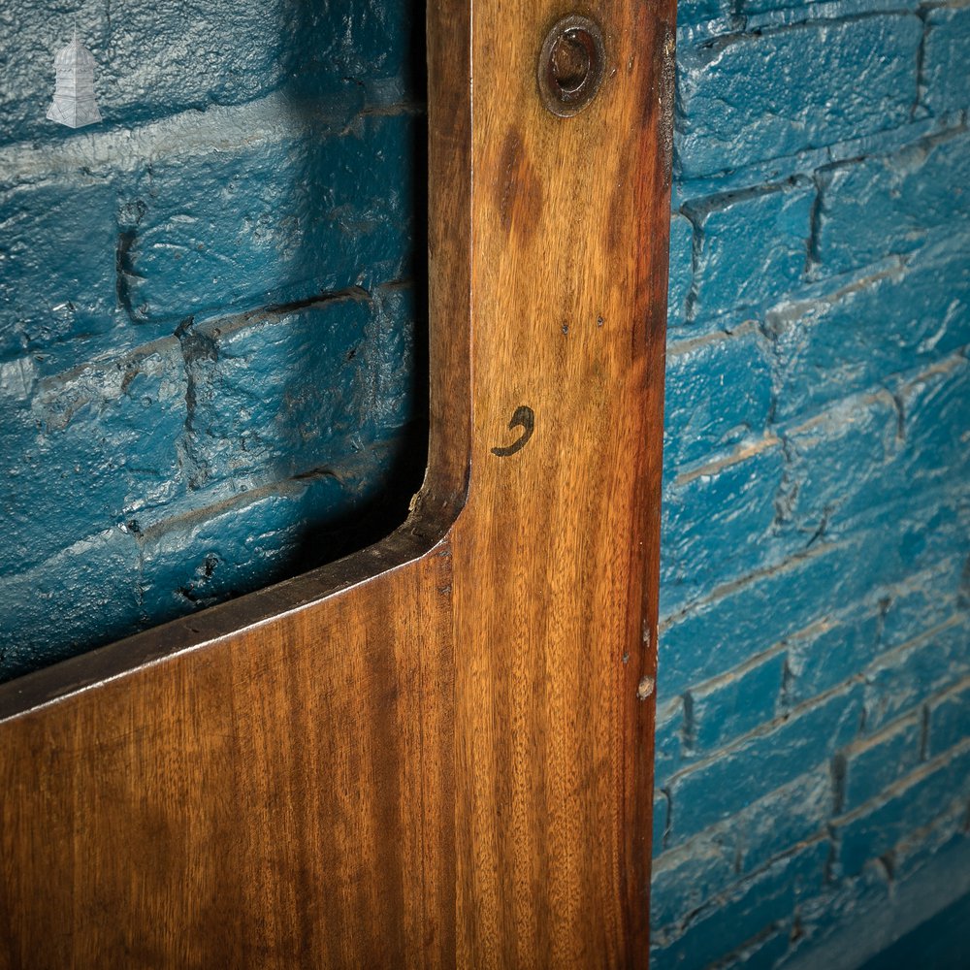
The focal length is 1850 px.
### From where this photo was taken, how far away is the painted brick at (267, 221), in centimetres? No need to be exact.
81

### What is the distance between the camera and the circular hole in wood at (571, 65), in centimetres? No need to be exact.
75

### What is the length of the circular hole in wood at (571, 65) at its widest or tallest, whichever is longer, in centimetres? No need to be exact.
4

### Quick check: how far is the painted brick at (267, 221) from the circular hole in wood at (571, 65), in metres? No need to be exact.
0.15

